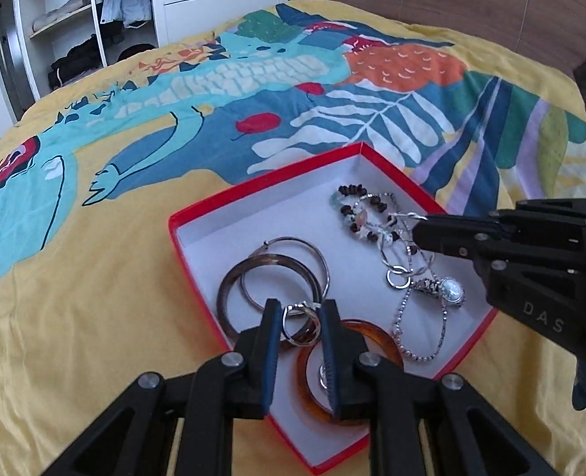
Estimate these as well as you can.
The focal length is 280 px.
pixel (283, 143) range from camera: 31.4 cm.
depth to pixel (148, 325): 18.6 cm.
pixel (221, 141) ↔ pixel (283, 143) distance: 8.0 cm.
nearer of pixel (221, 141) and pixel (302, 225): Pixel (302, 225).
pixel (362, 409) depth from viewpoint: 6.5 cm.
